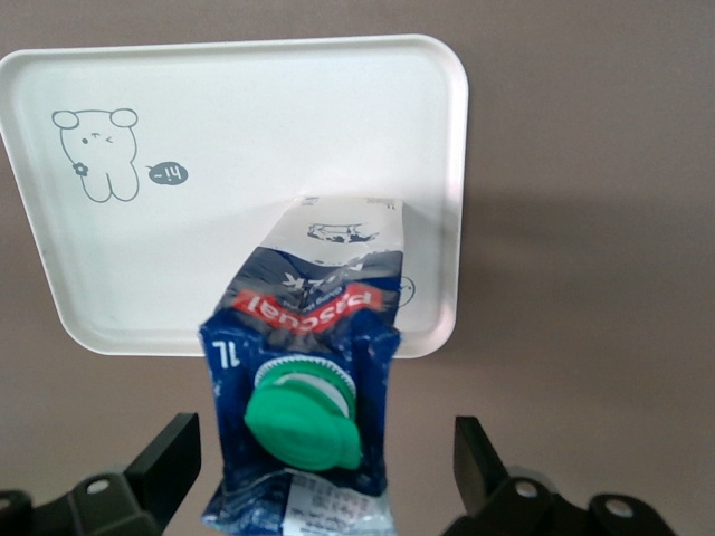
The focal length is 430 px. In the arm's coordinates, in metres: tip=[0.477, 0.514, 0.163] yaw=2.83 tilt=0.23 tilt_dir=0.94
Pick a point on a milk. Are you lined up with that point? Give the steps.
Milk: pixel (307, 380)
Spot straight below the gripper: (331, 427)
Error right in the picture ~ -0.002 m
Error up in the picture ~ 0.040 m
Picture right, in the arm's axes = (cos(yaw), sin(yaw)) = (cos(2.83), sin(2.83)) = (-0.952, 0.307)
Picture up, in the arm's axes = (-sin(yaw), cos(yaw)) = (-0.307, -0.952)
Move = error right * picture right + error up * picture up = -0.002 * (-0.952, 0.307) + 0.040 * (-0.307, -0.952) = (-0.010, -0.039) m
Target = tip + move = (0.477, 0.514) + (-0.010, -0.039) = (0.467, 0.475) m
Distance to move = sqrt((-0.010)**2 + (-0.039)**2) = 0.040 m
Lined up (within 0.02 m)? 0.040 >= 0.02, so no
